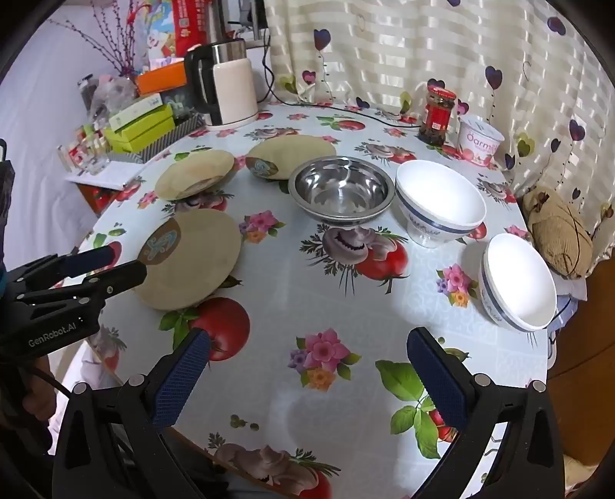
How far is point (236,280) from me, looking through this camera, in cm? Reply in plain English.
Point (236,280) is at a depth of 24.4cm.

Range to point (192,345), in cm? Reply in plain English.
Point (192,345) lies at roughly 8.7cm from the camera.

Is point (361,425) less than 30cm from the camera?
Yes.

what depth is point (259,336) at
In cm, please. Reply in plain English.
From where the picture was taken, point (259,336) is about 20.7cm away.

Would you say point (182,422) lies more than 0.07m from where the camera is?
Yes.

